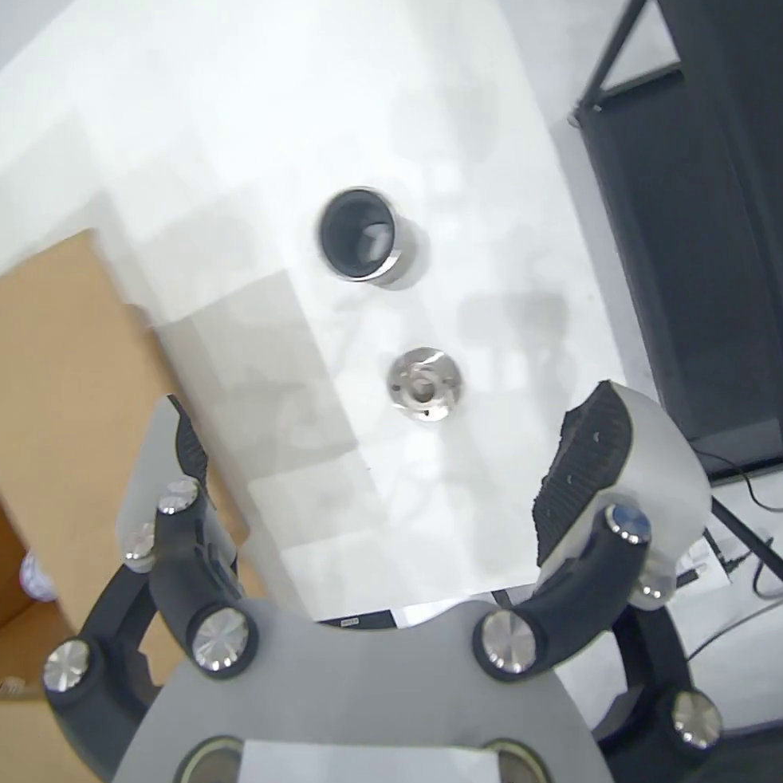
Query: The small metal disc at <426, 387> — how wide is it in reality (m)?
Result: Just about 0.056 meters.
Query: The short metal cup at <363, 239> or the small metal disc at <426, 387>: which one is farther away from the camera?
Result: That would be the small metal disc.
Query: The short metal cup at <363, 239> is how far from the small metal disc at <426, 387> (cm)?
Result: Around 11.6 centimeters, point to point.
